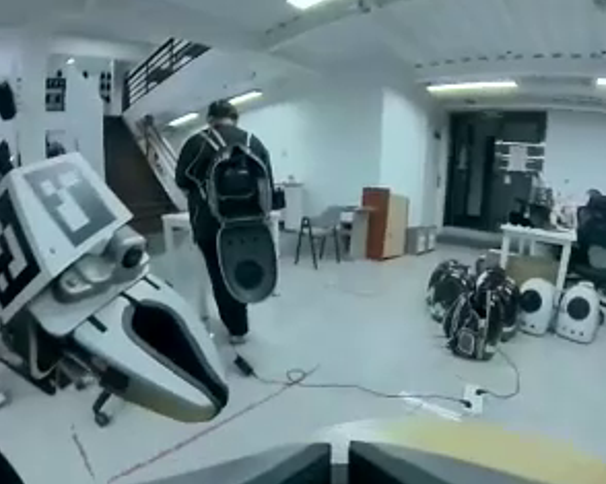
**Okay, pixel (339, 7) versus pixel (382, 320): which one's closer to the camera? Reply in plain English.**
Pixel (382, 320) is the nearer one.

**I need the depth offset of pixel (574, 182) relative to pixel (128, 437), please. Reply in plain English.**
Pixel (574, 182) is 2.67 m farther back.

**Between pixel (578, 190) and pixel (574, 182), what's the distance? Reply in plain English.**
Straight line: 0.14 m.

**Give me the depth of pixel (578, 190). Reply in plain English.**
I'd estimate 3.73 m.

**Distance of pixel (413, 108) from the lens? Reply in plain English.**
Approximately 4.31 m.

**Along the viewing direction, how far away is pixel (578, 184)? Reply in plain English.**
About 3.72 m.

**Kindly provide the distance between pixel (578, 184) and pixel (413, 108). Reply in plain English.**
Just about 2.81 m.

